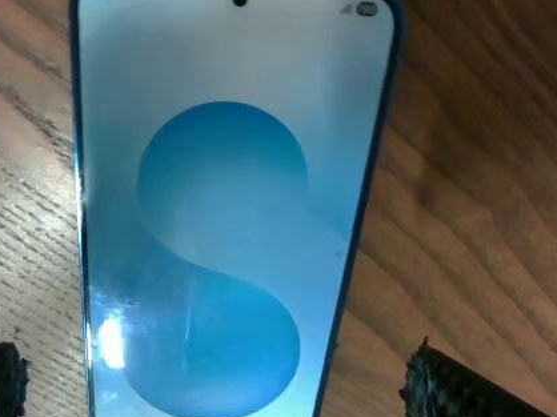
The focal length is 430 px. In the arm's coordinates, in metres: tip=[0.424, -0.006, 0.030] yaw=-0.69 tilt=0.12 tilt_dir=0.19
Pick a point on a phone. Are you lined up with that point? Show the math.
Phone: pixel (223, 231)
Going straight down, the gripper lands at: (208, 298)
Gap right in the picture: about 0.003 m
Gap up in the picture: about 0.021 m
Picture right, in the arm's axes = (cos(yaw), sin(yaw)) = (cos(-0.69), sin(-0.69)) = (0.771, -0.637)
Picture up, in the arm's axes = (-sin(yaw), cos(yaw)) = (0.637, 0.771)
Move = gap right * picture right + gap up * picture up = 0.003 * (0.771, -0.637) + 0.021 * (0.637, 0.771) = (0.016, 0.014) m
Target = tip + move = (0.424, -0.006) + (0.016, 0.014) = (0.440, 0.008) m
Distance to move = sqrt(0.016^2 + 0.014^2) = 0.021 m
Lined up (within 0.02 m)? 0.021 >= 0.02, so no
